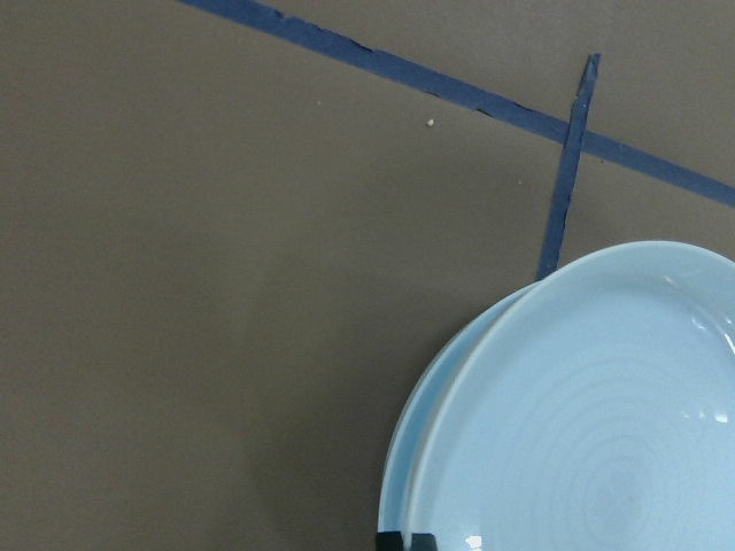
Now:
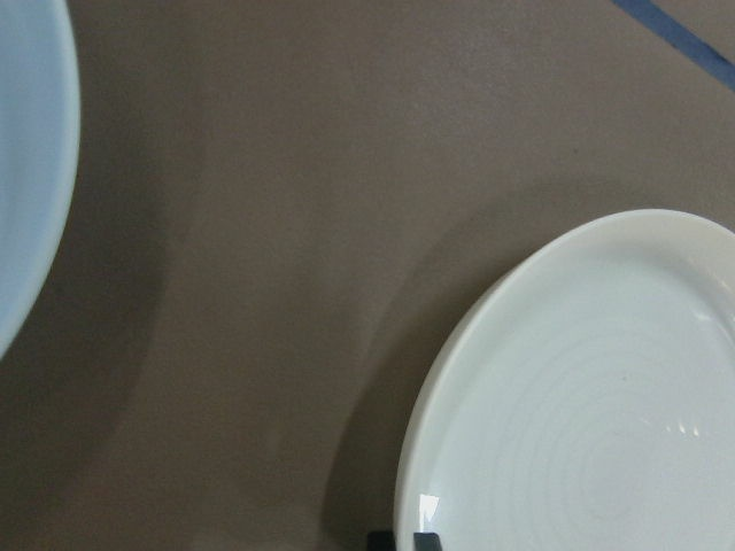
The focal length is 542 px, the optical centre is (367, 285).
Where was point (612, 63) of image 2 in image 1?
out of view
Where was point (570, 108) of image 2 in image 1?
out of view
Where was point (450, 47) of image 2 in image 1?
out of view
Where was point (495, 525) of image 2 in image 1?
out of view
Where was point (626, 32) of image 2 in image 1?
out of view
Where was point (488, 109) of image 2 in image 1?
out of view
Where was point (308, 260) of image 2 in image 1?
out of view
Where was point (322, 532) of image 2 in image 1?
out of view
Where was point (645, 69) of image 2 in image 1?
out of view
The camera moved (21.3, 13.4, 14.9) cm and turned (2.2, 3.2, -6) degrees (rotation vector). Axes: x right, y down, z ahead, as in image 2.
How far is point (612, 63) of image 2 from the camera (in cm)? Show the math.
Same point in image 1: out of view, so can't triangulate
Depth by eye ≈ 22.0 cm
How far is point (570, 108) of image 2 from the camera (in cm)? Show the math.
Same point in image 1: out of view, so can't triangulate
Depth by eye ≈ 21.3 cm
